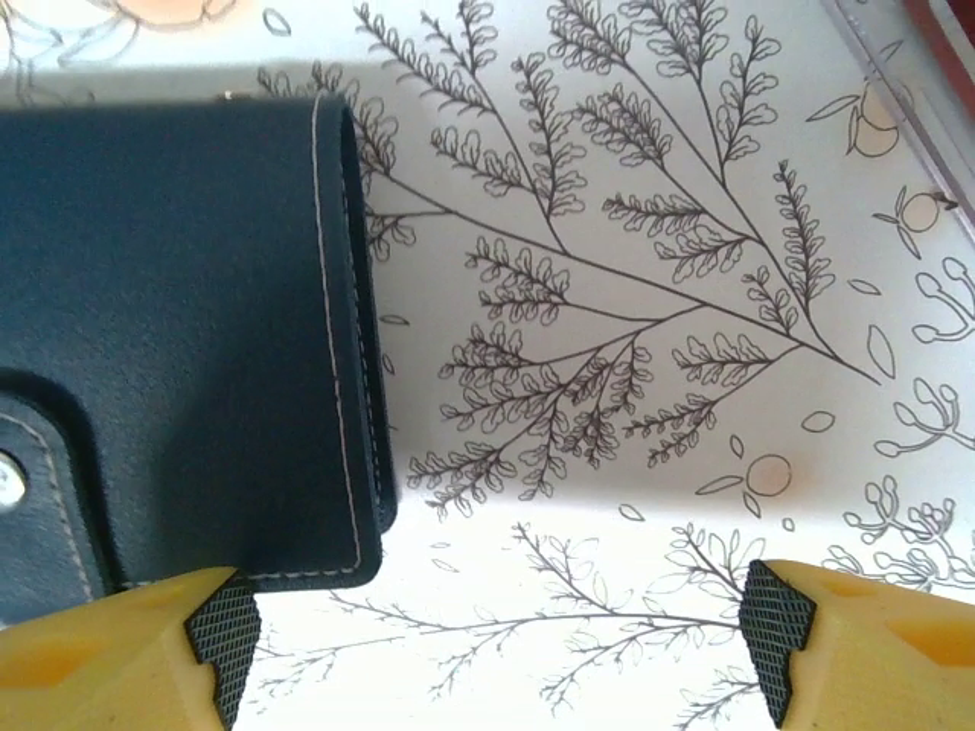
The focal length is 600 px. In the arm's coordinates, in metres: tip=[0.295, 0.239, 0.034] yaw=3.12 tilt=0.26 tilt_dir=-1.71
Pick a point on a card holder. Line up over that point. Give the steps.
Card holder: at (191, 357)
Going straight down, the gripper lands at: (494, 530)
Error right in the image: about -0.044 m
Error up in the image: about 0.038 m
Image right, in the arm's axes = (cos(yaw), sin(yaw)) = (cos(3.12), sin(3.12)) = (-1.000, 0.022)
Image up, in the arm's axes = (-sin(yaw), cos(yaw)) = (-0.022, -1.000)
Move = error right * image right + error up * image up = -0.044 * (-1.000, 0.022) + 0.038 * (-0.022, -1.000) = (0.043, -0.039) m
New position = tip + move = (0.295, 0.239) + (0.043, -0.039) = (0.338, 0.200) m
Length of the move = sqrt(0.043^2 + (-0.039)^2) = 0.058 m
Lined up before the move (within 0.02 m)? 0.058 >= 0.02, so no
